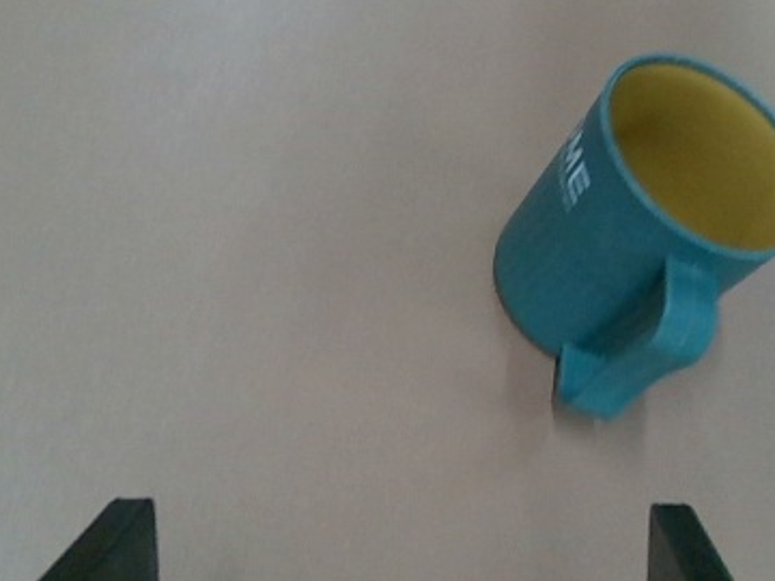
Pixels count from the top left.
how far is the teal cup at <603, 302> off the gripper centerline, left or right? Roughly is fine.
Right: 0.06 meters
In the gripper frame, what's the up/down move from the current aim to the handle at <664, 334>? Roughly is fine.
Up: 0.02 meters
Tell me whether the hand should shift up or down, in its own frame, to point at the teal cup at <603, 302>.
Up
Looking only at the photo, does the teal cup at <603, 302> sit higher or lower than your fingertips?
Higher
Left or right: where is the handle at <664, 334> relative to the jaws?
Right
